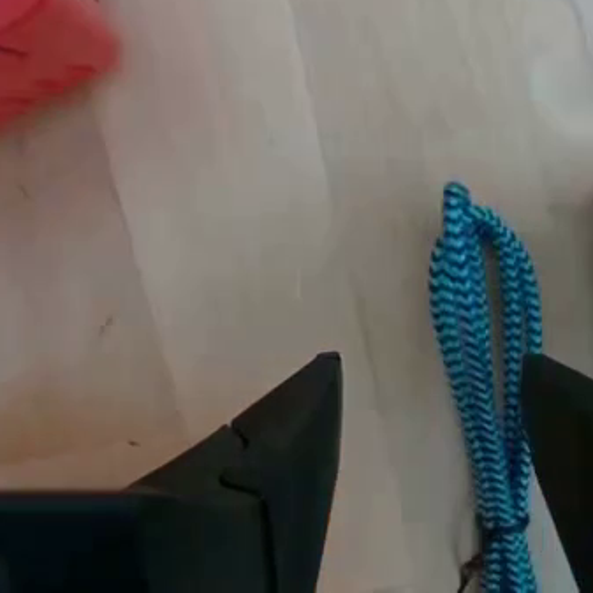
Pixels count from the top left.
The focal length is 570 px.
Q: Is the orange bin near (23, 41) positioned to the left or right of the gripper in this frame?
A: Left.
